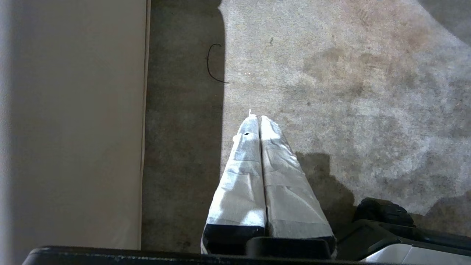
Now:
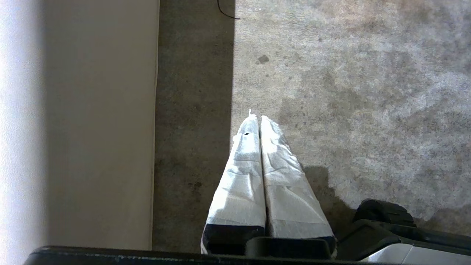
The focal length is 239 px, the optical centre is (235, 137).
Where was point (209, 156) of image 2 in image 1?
[197, 217]
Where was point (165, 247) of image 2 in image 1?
out of view
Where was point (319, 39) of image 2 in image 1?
[308, 103]
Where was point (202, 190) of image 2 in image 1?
[191, 249]
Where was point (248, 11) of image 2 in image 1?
[237, 76]
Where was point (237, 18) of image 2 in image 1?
[226, 82]
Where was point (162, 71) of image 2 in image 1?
[152, 133]
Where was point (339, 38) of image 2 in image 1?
[327, 102]
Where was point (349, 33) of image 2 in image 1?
[337, 97]
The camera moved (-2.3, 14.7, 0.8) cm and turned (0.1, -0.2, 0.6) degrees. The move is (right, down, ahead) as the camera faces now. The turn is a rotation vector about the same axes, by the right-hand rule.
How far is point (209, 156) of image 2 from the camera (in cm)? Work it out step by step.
Same point in image 1: (197, 217)
Lens distortion: small
Without the rotation = (197, 217) rotated by (-0.1, 0.2, -0.6) degrees = (199, 218)
Shift in y = 218 - 156 = 62 px
Pixels from centre = 218 - 137 = 81 px
Depth = (focal length * move down - pixels from centre * move ahead) / shift = (239 * 14.7 - 81 * 0.8) / 62 = (3513.3 - 64.8) / 62 = 3448.5 / 62 = 55.6 cm
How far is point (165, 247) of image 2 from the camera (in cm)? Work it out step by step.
Same point in image 1: out of view, so can't triangulate
Estimated depth: about 56.5 cm
